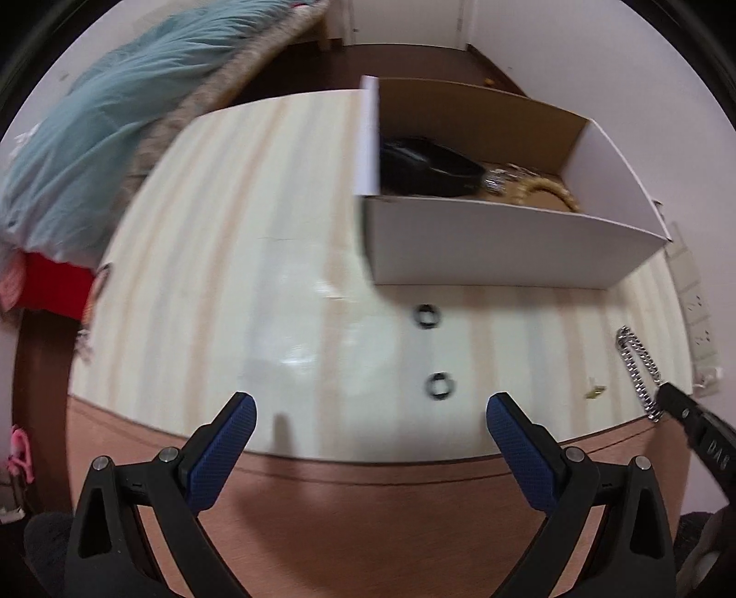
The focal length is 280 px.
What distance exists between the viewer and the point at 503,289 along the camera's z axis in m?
0.15

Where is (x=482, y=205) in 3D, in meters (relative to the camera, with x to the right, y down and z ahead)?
(0.041, -0.039, 0.091)

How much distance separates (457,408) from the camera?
13.3cm

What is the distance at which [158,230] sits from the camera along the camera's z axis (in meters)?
0.18

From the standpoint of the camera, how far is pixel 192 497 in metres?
0.05

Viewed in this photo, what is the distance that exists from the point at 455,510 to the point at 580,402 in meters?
0.10

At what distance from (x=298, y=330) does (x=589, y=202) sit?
23.4 centimetres

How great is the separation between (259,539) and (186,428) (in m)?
0.08

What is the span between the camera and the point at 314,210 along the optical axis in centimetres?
18.0

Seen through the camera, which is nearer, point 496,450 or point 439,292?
point 496,450

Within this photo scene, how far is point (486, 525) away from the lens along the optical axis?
10.8 cm

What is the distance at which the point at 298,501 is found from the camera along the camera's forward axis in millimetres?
117

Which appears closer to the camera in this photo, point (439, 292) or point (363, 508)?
point (363, 508)

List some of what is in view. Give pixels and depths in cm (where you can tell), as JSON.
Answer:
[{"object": "white cardboard box", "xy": [506, 251], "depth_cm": 11.9}, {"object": "striped table", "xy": [221, 257], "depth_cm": 17.0}, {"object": "dark band", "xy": [417, 316]}, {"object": "silver chain", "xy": [631, 365]}]

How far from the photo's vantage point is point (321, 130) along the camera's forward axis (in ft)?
0.71

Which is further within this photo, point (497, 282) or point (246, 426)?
point (497, 282)

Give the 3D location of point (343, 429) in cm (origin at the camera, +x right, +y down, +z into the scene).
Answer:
(-1.3, 5.8, 13.1)

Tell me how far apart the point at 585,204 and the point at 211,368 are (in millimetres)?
292
